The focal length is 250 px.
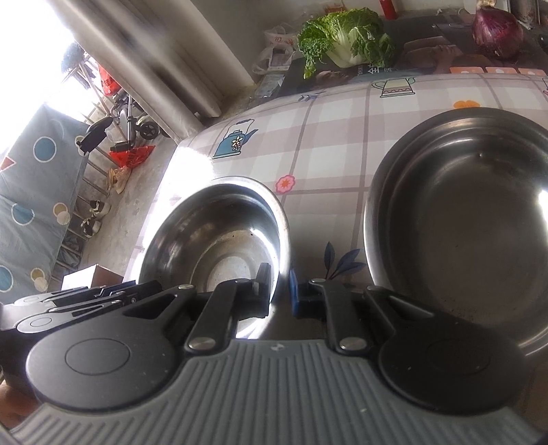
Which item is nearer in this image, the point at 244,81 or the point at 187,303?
the point at 187,303

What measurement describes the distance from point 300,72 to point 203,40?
1.15m

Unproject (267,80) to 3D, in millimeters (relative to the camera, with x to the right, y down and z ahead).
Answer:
(-59, -774, 1404)

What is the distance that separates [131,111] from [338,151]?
1.64 m

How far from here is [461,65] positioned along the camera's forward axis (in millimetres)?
268

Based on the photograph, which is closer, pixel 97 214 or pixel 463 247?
pixel 463 247

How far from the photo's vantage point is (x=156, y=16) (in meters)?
1.03

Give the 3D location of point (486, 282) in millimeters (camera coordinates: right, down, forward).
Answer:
(134, 47, 118)

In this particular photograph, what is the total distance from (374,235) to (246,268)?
0.315ft

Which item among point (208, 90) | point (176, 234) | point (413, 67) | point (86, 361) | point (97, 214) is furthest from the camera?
point (97, 214)

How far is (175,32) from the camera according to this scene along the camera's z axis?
1.16 m

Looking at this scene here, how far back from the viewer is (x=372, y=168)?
0.680ft

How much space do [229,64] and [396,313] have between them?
161.0 centimetres

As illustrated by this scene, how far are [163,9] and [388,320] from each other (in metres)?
1.64

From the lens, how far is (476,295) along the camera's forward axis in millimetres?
119

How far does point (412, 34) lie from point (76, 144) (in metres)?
2.33

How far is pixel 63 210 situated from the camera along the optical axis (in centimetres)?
154.5

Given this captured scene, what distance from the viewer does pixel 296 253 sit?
205 millimetres

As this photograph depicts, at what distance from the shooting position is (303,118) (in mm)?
286

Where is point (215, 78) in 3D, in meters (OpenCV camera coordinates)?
(-0.400, -0.838, 1.462)

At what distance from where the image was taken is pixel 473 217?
0.455 ft

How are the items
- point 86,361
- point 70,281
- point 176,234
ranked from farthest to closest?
1. point 70,281
2. point 176,234
3. point 86,361

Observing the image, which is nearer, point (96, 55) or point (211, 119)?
point (96, 55)
